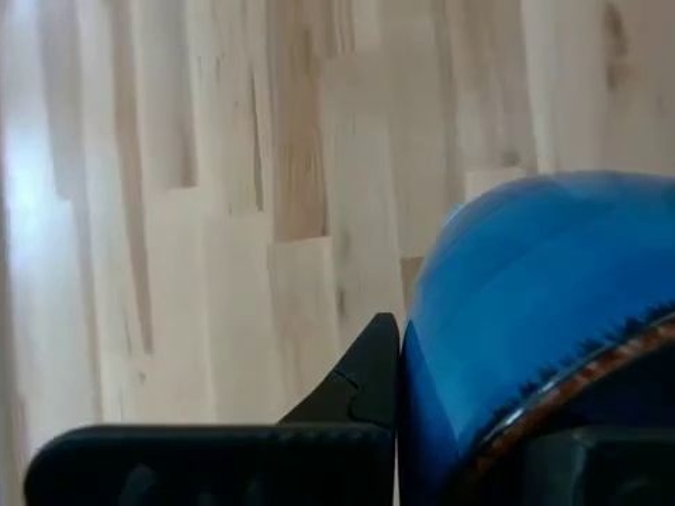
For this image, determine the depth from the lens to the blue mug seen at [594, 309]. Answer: That's 6.1 centimeters.
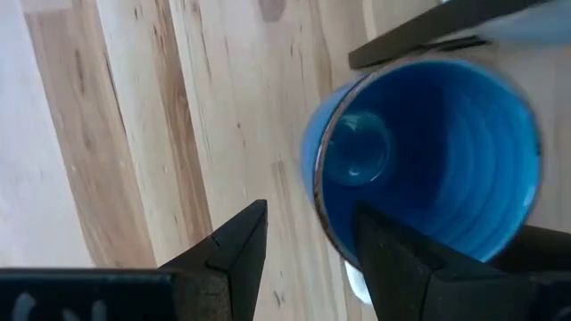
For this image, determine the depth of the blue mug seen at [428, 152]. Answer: That's 16.0 centimeters.
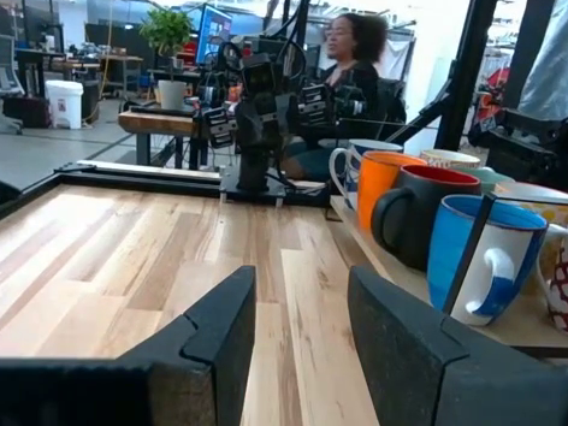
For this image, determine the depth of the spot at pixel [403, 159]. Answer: That's 53.8 centimeters.
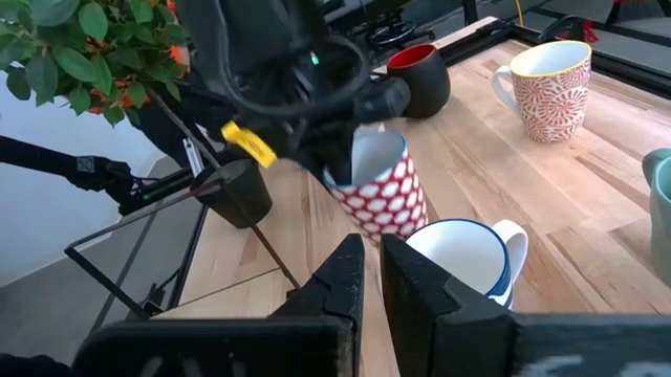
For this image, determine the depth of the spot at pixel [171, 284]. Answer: That's 53.1 centimeters.
